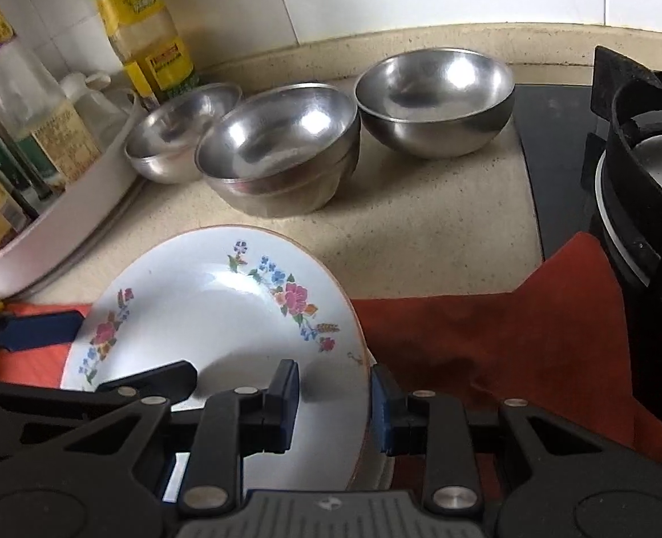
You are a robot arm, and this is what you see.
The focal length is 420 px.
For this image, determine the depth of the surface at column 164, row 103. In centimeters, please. I'd estimate 37.2 centimeters.
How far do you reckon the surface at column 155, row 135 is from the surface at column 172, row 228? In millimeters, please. ~105 millimeters
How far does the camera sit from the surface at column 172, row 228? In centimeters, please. The surface at column 172, row 228 sits about 33.1 centimeters away.
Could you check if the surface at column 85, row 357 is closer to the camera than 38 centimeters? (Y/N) Y
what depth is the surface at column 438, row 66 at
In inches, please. Around 11.9 inches.
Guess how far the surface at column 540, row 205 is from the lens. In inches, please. About 9.6 inches from the camera.
